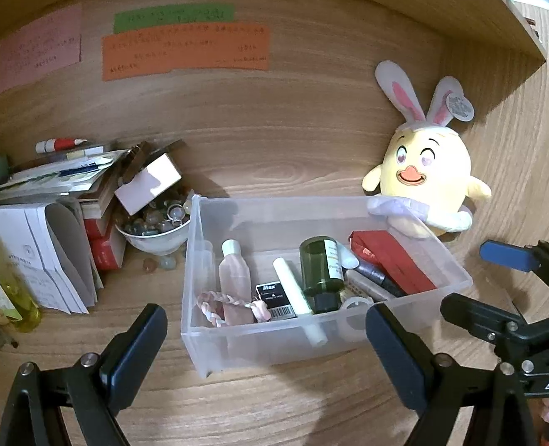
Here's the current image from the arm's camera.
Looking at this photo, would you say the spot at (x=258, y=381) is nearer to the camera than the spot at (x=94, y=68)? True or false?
true
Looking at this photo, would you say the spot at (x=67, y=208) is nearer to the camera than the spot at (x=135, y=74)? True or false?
true
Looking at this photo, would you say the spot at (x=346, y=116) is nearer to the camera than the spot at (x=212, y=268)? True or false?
false
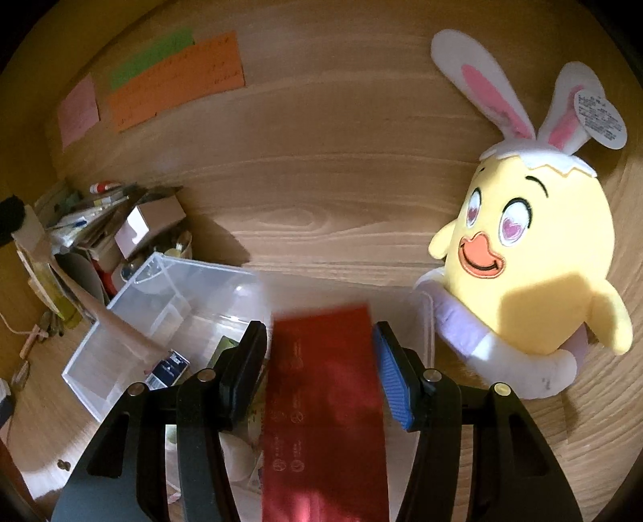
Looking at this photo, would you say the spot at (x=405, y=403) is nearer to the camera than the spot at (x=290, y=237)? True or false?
true
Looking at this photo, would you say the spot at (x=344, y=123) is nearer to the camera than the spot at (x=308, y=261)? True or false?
true
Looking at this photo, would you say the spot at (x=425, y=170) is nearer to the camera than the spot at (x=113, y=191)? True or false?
true
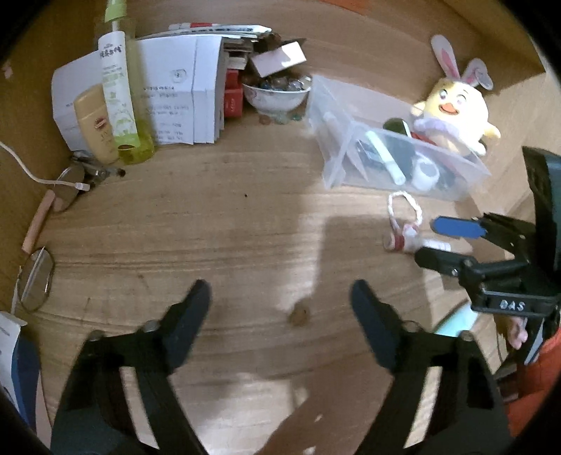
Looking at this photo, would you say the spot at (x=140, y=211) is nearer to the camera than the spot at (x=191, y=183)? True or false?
true
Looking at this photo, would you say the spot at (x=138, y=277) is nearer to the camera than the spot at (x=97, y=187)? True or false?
true
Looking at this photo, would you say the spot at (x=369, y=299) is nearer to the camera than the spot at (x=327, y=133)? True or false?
true
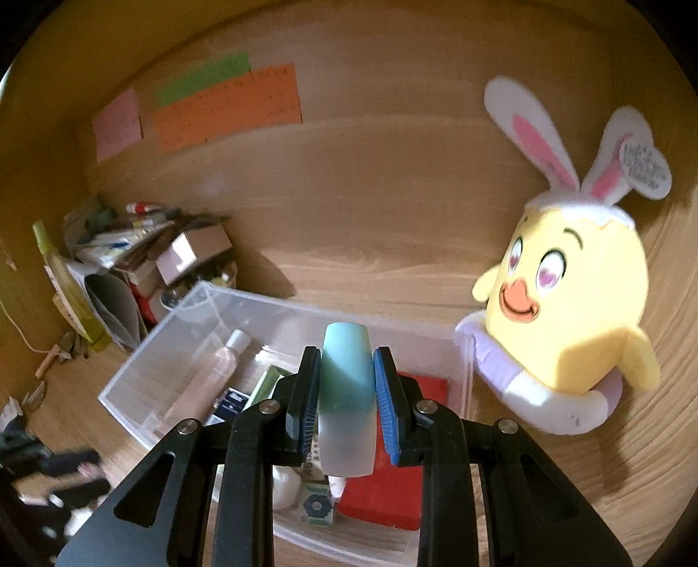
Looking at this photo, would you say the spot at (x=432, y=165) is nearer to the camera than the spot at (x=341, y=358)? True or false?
false
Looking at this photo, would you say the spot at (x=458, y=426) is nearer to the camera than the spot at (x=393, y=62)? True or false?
true
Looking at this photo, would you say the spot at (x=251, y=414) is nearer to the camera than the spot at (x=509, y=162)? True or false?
true
